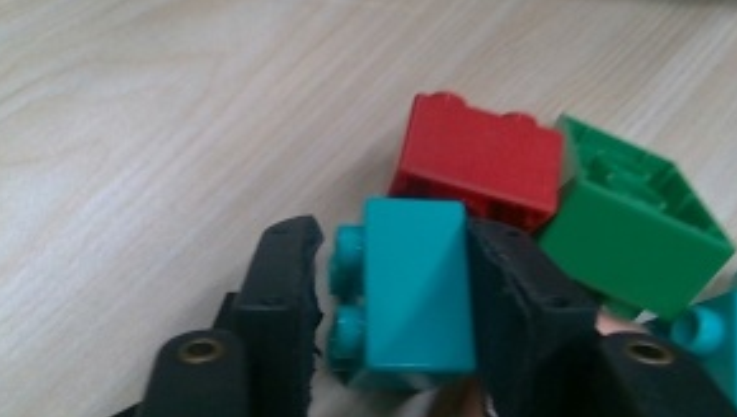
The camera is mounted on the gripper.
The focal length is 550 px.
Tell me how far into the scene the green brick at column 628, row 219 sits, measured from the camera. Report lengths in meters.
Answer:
0.105 meters
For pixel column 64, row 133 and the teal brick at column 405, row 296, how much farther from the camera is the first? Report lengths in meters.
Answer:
0.046 meters
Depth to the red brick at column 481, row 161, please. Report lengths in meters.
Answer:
0.109 meters
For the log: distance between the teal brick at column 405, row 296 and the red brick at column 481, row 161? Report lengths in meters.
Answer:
0.037 meters
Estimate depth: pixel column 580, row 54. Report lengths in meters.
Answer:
0.166 meters
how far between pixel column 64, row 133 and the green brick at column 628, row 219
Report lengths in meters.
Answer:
0.128 meters
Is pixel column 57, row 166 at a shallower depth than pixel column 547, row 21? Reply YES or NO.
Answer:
YES
